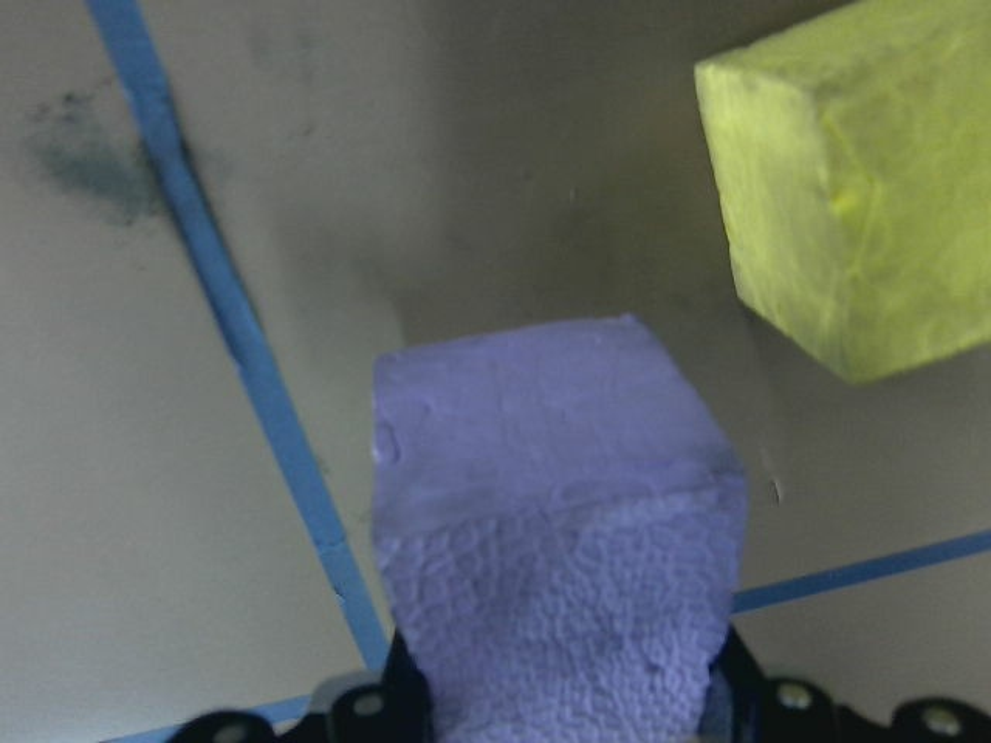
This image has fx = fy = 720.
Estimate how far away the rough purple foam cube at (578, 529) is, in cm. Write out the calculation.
Actual span ≈ 6.0 cm
Opposite edges: (372, 529), (744, 529)
Span in pixels = 744 - 372 = 372 px
Depth = focal length · actual span / span in pixels = 720 · 6.0 / 372 = 11.6 cm
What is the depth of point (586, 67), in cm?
16.5
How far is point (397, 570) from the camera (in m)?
0.112
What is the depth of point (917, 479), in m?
0.233
